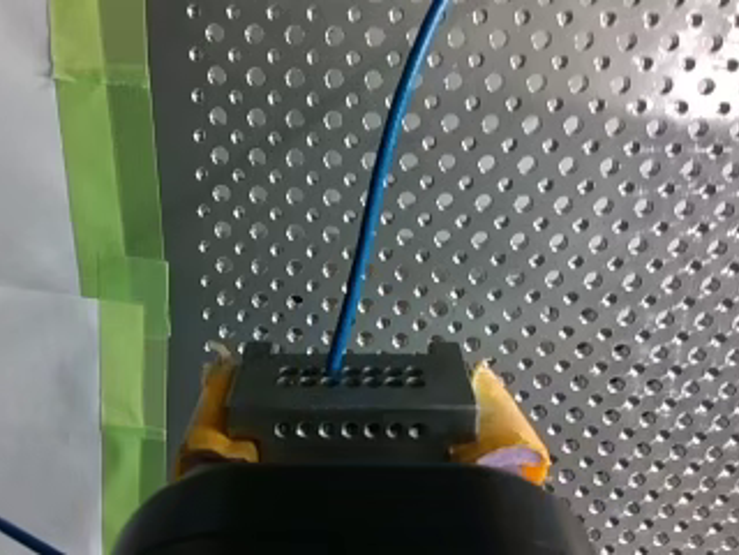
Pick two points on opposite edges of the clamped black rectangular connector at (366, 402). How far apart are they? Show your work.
Actual size: about 4.4 cm
Edge pixels: (227, 402), (474, 402)
Size in pixels = 474 - 227 = 247 px
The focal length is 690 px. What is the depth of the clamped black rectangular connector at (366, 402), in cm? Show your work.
Depth = focal length * actual size / size in pixels = 690 * 4.4 / 247 = 12.3 cm
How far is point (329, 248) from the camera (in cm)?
37.8
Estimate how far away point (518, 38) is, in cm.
33.7
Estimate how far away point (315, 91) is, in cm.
35.2
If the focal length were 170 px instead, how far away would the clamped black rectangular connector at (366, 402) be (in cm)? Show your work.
Depth = focal length * actual size / size in pixels = 170 * 4.4 / 247 = 3.0 cm
